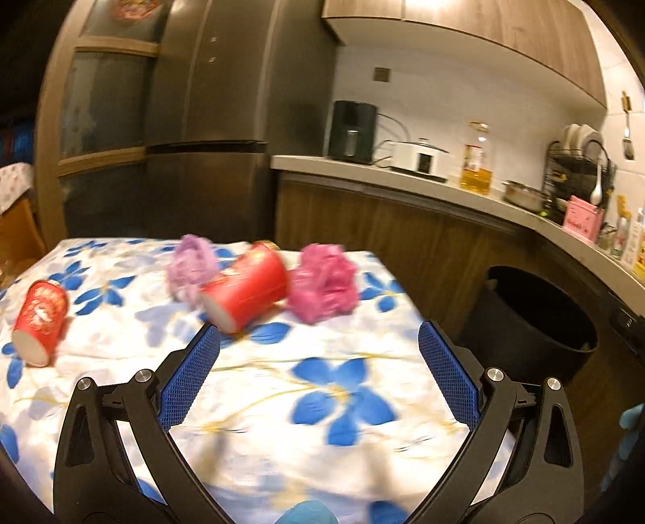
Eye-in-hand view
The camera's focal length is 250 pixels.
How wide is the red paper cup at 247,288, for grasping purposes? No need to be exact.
6 centimeters
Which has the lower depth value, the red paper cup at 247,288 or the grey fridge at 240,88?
the red paper cup
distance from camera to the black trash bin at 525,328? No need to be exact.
18 centimeters
